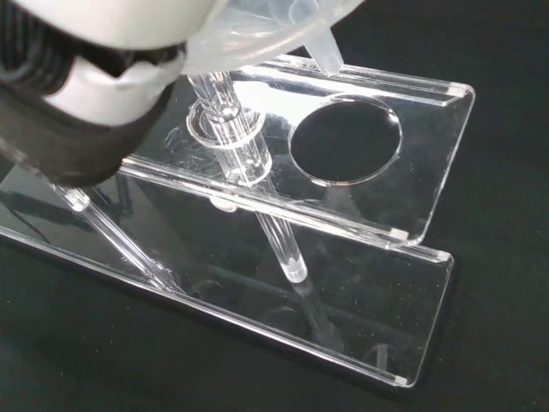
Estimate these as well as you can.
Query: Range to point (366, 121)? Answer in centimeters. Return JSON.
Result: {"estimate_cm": 21.9}
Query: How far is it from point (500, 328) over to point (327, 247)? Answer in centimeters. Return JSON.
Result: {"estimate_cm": 12.7}
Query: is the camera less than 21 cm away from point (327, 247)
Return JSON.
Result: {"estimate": false}
